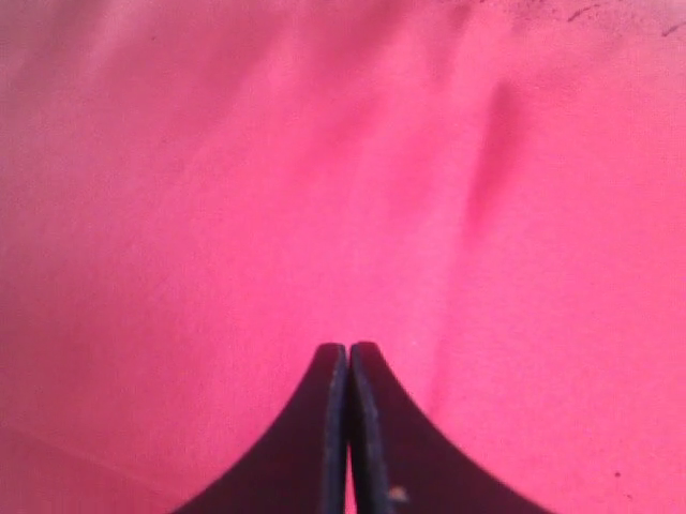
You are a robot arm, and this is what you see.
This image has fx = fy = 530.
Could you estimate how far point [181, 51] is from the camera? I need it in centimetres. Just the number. 25.2
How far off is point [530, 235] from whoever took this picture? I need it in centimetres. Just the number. 21.0
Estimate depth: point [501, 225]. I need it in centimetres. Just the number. 21.2
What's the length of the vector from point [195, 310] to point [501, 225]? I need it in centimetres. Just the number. 12.6
